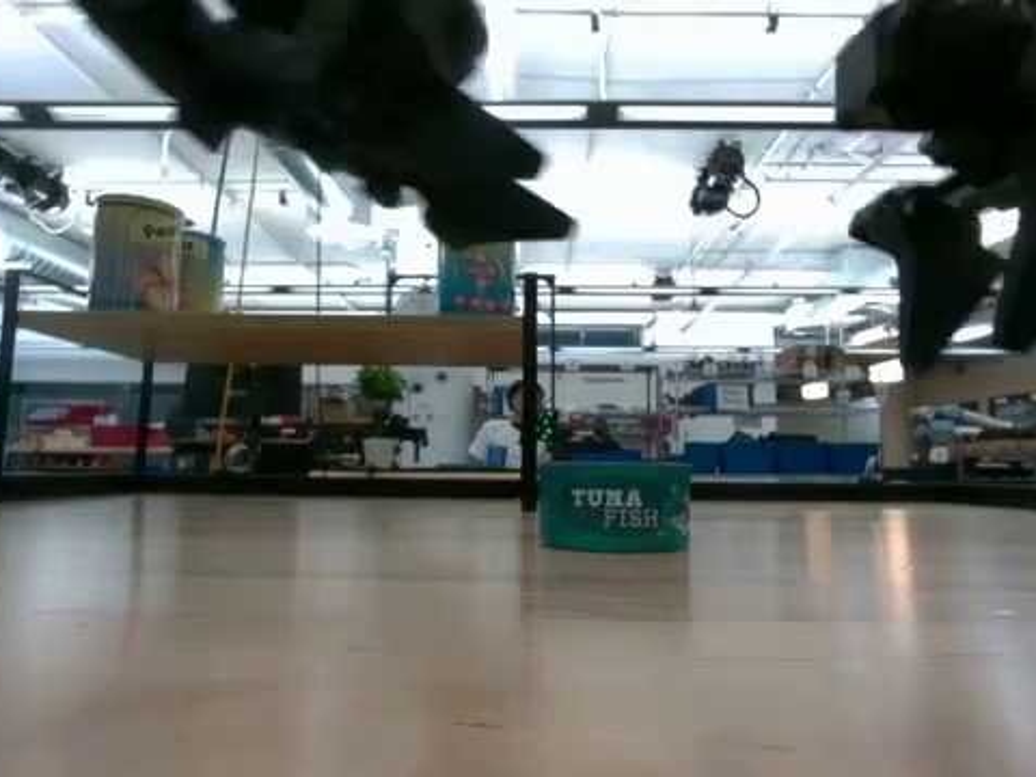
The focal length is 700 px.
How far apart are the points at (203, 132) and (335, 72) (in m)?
0.135
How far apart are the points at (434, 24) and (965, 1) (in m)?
0.225
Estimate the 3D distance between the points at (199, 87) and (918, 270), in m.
0.369
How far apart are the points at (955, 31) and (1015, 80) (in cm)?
3.3
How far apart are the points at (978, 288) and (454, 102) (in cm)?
24.7
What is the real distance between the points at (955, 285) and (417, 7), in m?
0.281
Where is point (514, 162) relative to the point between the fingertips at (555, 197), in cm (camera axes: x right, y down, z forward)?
-1.9, -0.4, -3.7
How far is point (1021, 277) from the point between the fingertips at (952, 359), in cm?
4.5
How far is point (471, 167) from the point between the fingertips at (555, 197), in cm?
5.1
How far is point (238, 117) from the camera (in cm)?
37.7
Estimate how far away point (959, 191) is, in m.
0.319
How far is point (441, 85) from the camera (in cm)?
29.3
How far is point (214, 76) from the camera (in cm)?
36.5
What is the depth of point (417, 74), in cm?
29.4
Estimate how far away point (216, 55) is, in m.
0.362
